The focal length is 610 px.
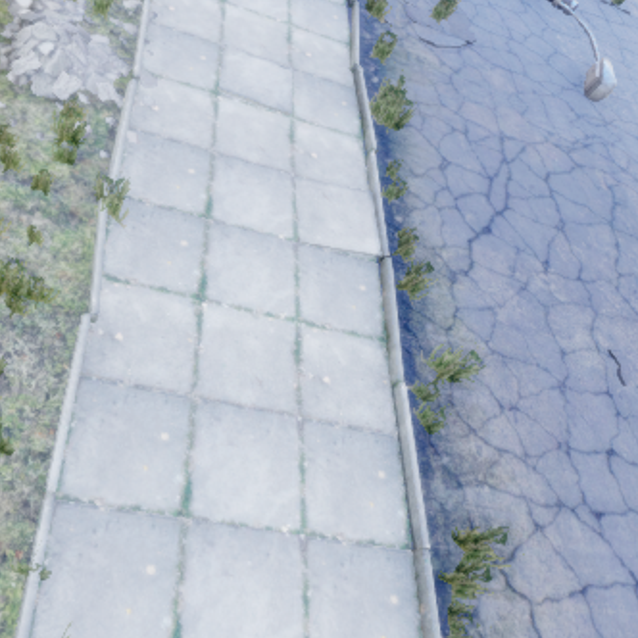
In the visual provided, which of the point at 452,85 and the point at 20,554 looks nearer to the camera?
the point at 20,554

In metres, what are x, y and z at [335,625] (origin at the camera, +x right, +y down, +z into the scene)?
(0.07, 2.30, 4.90)

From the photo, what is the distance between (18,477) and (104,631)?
1208 mm

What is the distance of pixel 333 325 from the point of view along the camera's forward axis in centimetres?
634

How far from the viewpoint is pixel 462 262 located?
774cm

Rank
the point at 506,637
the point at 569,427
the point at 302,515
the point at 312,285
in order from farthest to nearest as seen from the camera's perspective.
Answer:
the point at 569,427 > the point at 312,285 > the point at 506,637 > the point at 302,515

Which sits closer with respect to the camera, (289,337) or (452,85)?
(289,337)

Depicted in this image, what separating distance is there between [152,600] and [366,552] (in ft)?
5.98

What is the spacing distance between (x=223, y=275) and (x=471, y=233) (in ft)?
11.7

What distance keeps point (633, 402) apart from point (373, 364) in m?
3.35

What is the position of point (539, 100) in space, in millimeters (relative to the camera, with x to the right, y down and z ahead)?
(3475, -3618, 10709)

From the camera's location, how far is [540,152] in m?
9.86

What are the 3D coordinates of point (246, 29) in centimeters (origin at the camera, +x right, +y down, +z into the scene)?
(-102, -401, 821)

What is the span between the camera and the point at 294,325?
611 cm

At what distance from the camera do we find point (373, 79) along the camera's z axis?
8929 mm

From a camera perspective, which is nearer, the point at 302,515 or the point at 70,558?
the point at 70,558

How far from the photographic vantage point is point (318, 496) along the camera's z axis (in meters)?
5.35

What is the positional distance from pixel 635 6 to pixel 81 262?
1482 centimetres

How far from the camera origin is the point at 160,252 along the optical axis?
18.9 ft

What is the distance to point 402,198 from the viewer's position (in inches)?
309

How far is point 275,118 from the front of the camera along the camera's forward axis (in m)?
7.55

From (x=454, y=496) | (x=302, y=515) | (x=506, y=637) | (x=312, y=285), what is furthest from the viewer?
(x=312, y=285)

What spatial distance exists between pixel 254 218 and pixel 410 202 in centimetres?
225
